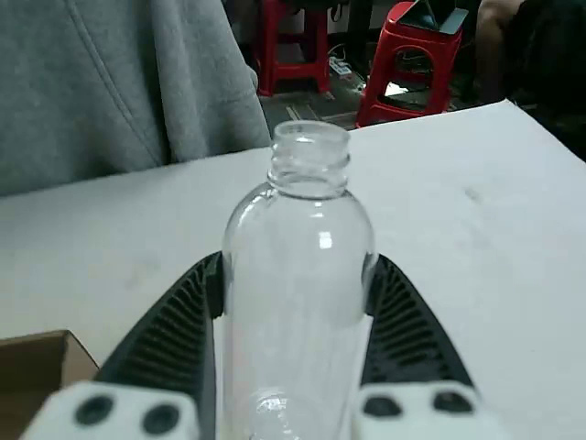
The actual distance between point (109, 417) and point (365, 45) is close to 198.3 centimeters.
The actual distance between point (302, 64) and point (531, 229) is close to 140.8 centimeters.
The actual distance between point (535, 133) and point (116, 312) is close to 48.6 centimeters.
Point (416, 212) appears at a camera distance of 37.9 centimeters.
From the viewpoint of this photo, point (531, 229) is 36.2 centimeters away.
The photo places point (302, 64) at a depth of 161.3 centimeters.
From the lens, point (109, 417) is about 7.2 centimeters away.
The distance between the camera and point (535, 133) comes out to 49.4 centimeters.
